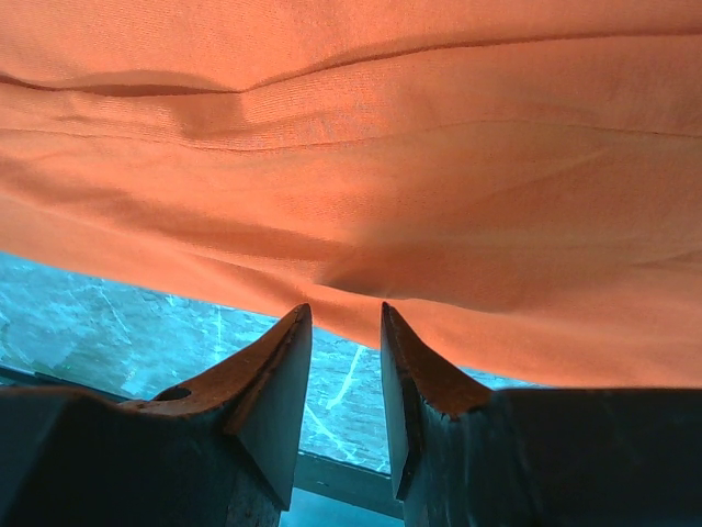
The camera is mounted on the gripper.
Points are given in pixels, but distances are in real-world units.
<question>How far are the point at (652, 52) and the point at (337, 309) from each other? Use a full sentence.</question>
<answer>distance from the point at (652, 52) to the point at (337, 309) is roughly 12.4 cm</answer>
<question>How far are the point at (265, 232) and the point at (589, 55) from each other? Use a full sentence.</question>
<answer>distance from the point at (265, 232) to the point at (589, 55) is roughly 10.5 cm</answer>
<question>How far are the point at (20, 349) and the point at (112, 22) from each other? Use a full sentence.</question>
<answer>distance from the point at (20, 349) to the point at (112, 22) is roughly 43.4 cm</answer>
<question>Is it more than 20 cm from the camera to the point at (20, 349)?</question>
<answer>yes</answer>
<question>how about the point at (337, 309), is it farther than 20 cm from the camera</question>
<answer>no</answer>
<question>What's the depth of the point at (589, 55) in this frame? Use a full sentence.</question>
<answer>The estimated depth of the point at (589, 55) from the camera is 8.7 cm.</answer>
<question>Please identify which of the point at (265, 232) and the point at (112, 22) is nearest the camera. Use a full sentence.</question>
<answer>Of the point at (265, 232) and the point at (112, 22), the one in front from the camera's view is the point at (112, 22).</answer>
